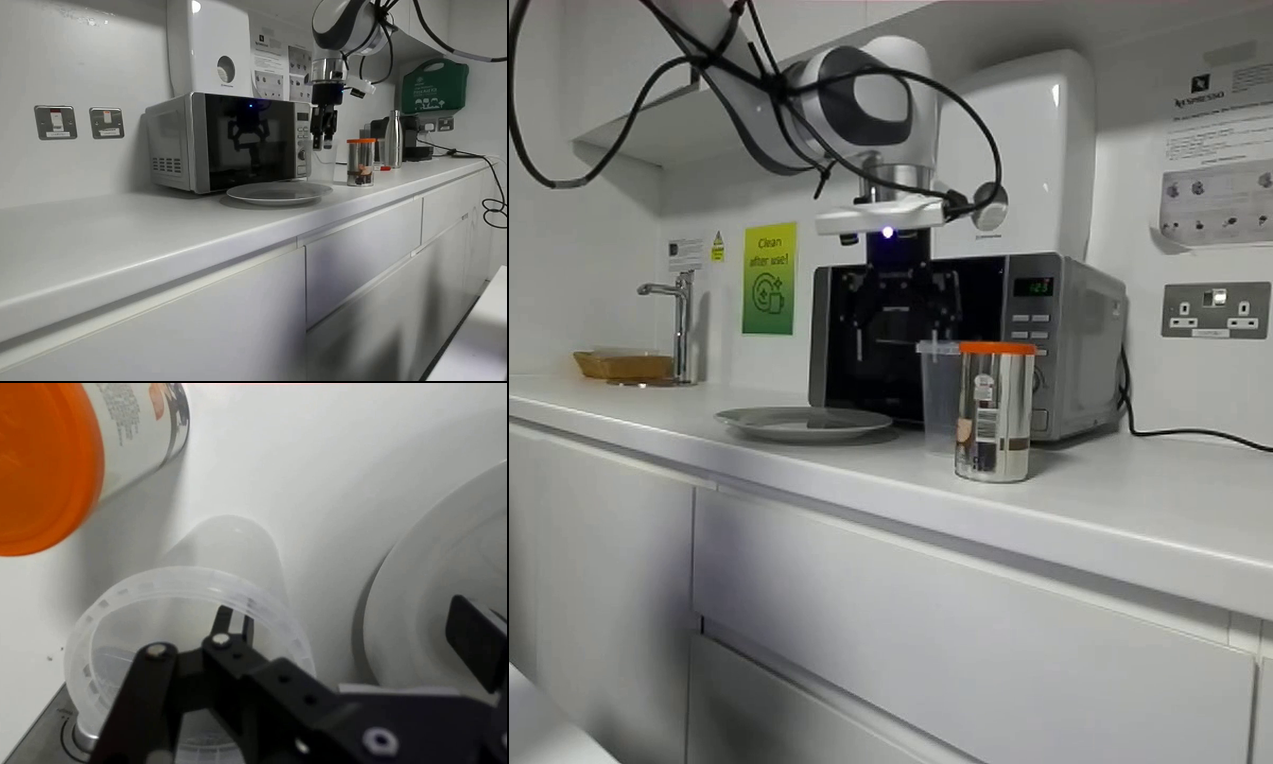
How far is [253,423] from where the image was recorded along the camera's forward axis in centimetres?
22.5

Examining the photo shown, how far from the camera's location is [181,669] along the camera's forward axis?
11.7 centimetres

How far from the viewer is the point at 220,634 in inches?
4.74

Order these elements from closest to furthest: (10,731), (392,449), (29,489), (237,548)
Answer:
(29,489) < (392,449) < (237,548) < (10,731)

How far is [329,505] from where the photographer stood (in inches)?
9.59

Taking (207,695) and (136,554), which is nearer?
(207,695)

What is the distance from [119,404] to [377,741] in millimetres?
134

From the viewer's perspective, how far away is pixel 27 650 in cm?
32.6

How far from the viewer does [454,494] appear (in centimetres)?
21.2

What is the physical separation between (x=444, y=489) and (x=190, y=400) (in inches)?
6.74

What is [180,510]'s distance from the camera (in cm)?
25.5

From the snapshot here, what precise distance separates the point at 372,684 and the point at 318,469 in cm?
18.9

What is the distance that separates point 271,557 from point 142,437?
13.1 centimetres

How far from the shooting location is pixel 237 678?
0.329 feet

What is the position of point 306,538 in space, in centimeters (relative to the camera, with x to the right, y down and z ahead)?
(3.7, -2.5, 25.6)

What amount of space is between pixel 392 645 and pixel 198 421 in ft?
0.691

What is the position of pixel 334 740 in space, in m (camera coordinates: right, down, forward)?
(0.016, 0.033, 0.072)

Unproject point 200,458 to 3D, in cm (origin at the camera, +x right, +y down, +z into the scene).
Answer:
(-3.5, -7.6, 23.8)

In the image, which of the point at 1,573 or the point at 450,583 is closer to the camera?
the point at 450,583

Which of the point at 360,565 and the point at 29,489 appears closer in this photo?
the point at 29,489

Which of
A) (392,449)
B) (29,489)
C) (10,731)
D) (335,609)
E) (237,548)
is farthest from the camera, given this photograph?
(10,731)

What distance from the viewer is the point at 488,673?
128 mm
